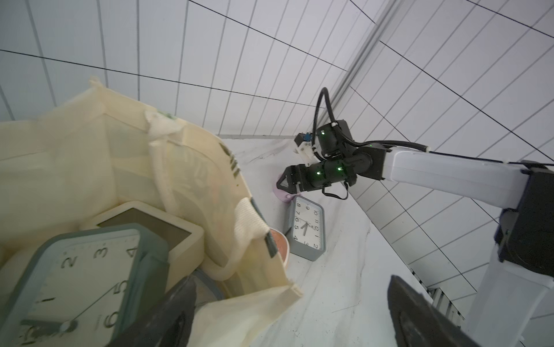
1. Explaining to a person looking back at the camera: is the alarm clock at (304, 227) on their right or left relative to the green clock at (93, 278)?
left
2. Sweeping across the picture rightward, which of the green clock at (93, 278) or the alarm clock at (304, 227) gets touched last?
the alarm clock
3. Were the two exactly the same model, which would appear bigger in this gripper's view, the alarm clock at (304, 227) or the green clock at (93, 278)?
the green clock
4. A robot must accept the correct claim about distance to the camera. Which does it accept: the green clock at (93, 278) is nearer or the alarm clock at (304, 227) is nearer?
the green clock is nearer
